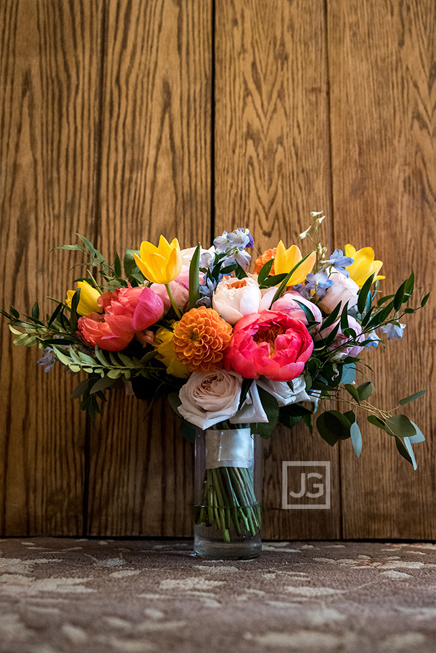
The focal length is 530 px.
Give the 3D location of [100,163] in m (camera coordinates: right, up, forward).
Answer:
(-0.24, 0.33, 1.08)

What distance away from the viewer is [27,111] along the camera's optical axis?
109 cm

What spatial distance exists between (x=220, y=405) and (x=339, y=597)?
26cm

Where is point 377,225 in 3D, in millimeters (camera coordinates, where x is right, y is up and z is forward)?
(320, 202, 1066)

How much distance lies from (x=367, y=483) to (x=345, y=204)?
544mm

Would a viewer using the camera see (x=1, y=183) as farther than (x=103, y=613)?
Yes

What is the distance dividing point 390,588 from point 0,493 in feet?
2.35

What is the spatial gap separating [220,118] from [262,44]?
0.18m

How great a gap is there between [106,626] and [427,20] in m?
1.23

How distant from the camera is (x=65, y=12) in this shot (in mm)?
1108

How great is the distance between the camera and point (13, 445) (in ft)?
3.32

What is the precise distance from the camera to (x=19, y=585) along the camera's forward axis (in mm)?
625

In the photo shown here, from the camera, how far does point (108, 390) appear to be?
3.32 feet

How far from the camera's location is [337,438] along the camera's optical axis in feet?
2.67

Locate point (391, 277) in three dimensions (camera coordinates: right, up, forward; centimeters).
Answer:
(34, 10, 105)

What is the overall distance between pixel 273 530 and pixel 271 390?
380 millimetres

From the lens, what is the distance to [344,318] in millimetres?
745

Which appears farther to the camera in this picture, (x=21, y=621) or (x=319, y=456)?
(x=319, y=456)

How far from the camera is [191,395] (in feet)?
2.38

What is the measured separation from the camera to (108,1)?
1.11 meters
